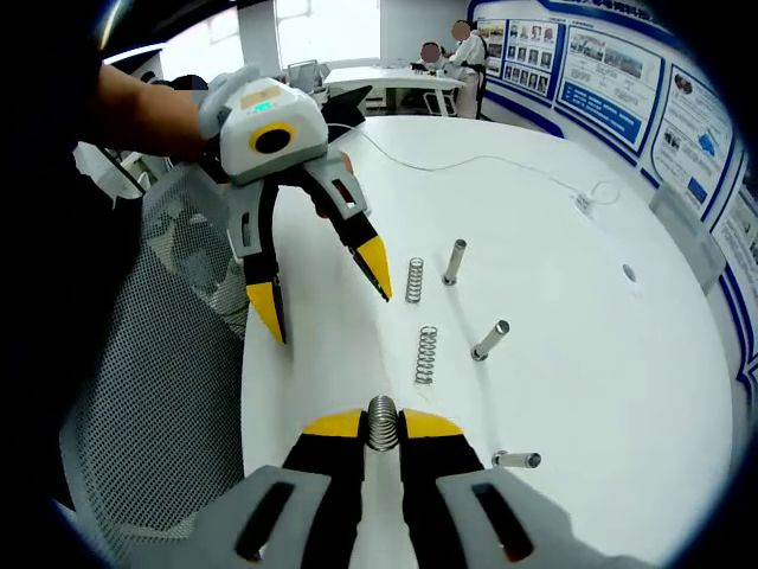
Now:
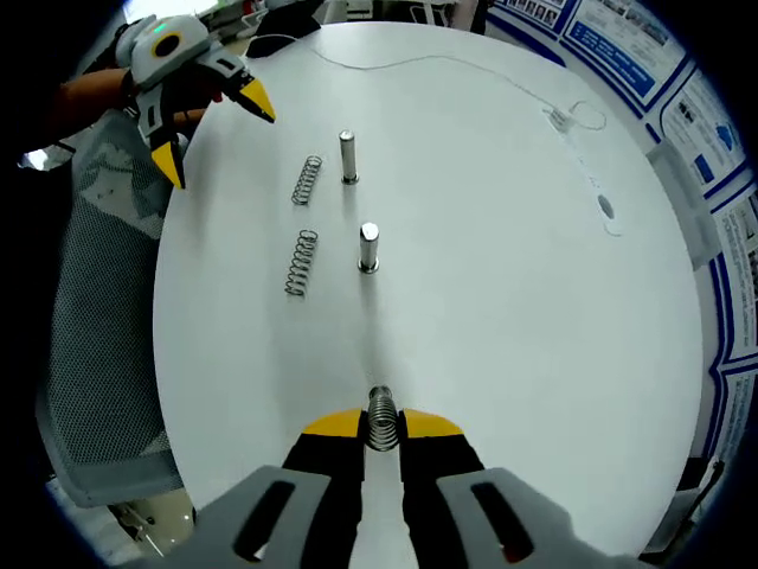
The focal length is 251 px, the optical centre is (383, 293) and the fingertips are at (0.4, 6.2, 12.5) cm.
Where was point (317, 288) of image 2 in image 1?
[443, 376]
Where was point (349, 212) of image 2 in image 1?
[457, 310]
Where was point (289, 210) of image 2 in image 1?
[403, 309]
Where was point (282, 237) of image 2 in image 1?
[399, 334]
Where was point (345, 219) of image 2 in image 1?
[455, 317]
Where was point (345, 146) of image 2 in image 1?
[457, 252]
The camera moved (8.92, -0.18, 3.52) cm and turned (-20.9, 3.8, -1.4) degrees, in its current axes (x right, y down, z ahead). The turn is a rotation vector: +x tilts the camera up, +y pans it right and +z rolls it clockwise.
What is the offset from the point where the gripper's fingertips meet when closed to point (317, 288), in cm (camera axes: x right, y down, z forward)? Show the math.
Match in image 1: (443, 376)
Lens distortion: small
Corrected for the turn = (443, 376) rotated by (20.9, -3.8, 1.4) degrees = (422, 282)
Parallax in x = 422 - 317 = 105 px
Pixels from centre = 422 - 383 = 39 px
Depth = (focal length * move right - pixels from centre * move ahead) / parallax = (251 * 8.92 - 39 * 3.52) / 105 = (2238.92 - 137.28) / 105 = 2101.64 / 105 = 20.0 cm
Right of the camera ~ -5.4 cm
Down from the camera ~ -0.5 cm
Offset = (right, down, depth) - fingertips = (-5.4, -0.5, 20.0) - (0.4, 6.2, 12.5) = (-5.8, -6.7, 7.5) cm
If I closed now, would that point be between the fingertips? no
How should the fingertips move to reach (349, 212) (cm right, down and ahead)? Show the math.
Match in image 1: (457, 310)
Lens distortion: small
Corrected for the turn = (457, 310) rotated by (20.9, -3.8, 1.4) degrees = (442, 218)
Parallax in x = 442 - 349 = 93 px
Pixels from centre = 442 - 383 = 59 px
Depth = (focal length * move right - pixels from centre * move ahead) / parallax = (251 * 8.92 - 59 * 3.52) / 93 = (2238.92 - 207.68) / 93 = 2031.24 / 93 = 21.8 cm
Right of the camera ~ -3.0 cm
Down from the camera ~ -7.4 cm
Offset = (right, down, depth) - fingertips = (-3.0, -7.4, 21.8) - (0.4, 6.2, 12.5) = (-3.4, -13.6, 9.3) cm
If I closed now, would that point be between the fingertips? no
